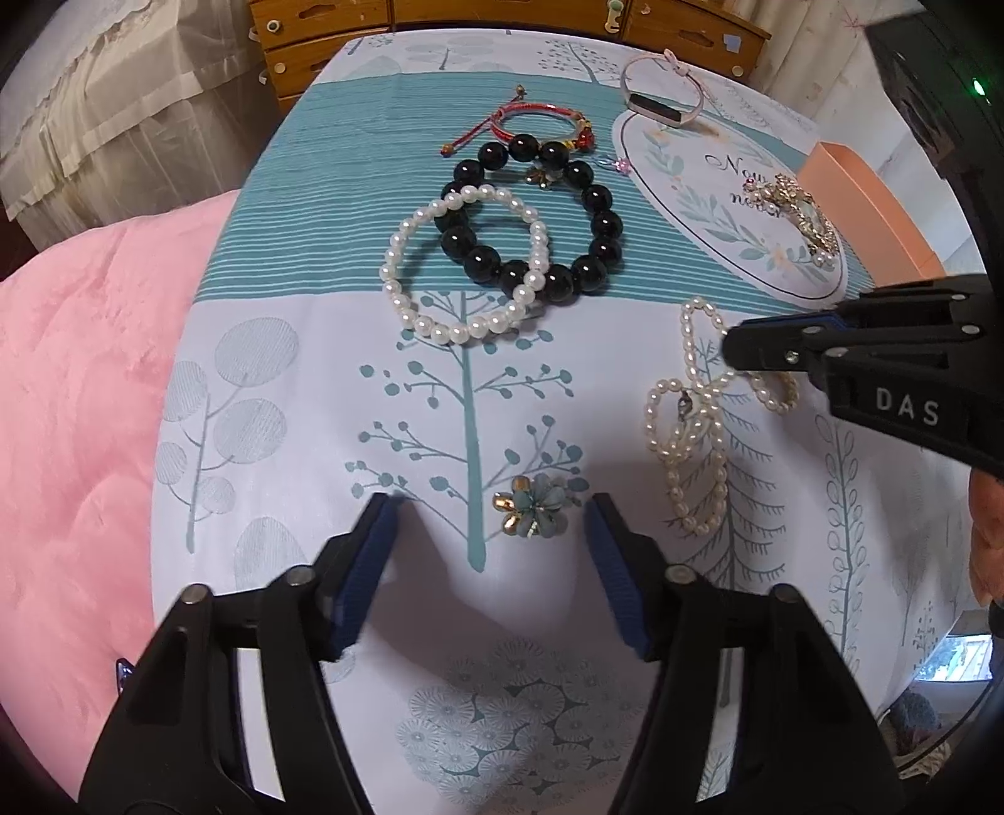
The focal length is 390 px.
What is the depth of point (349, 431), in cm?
13.3
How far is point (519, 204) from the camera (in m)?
0.151
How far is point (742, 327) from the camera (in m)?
0.132
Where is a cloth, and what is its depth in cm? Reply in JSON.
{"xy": [283, 502], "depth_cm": 12.2}
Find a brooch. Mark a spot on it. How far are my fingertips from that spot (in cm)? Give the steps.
Where the fingertips would meet: pixel (492, 494), depth ~ 13.1 cm
Brooch: pixel (532, 505), depth ~ 12.7 cm
Ahead = object depth - fingertip depth = 12.7 - 13.1 = -0.4 cm
Right of the fingertips ~ 1.4 cm
Down from the fingertips ~ 0.3 cm
Total distance = sqrt(ahead**2 + right**2 + down**2) = sqrt((-0.4)**2 + 1.4**2 + 0.3**2) = 1.5 cm
